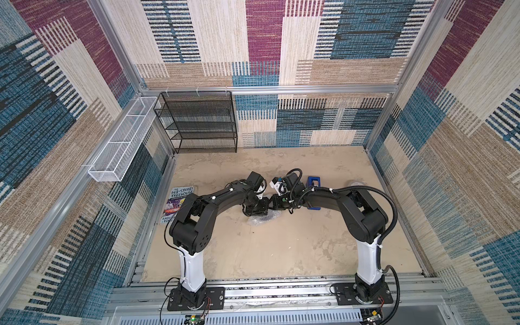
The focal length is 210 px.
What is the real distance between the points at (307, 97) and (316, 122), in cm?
17.3
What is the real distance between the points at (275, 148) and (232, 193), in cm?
66.6
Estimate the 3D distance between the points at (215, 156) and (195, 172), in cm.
14.4
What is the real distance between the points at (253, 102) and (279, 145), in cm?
32.9
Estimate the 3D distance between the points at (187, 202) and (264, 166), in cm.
65.8
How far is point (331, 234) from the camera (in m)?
0.903
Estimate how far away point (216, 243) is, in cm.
88.6
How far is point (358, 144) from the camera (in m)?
1.267
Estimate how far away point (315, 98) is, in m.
1.027
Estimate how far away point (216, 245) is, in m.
0.881
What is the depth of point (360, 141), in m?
1.251
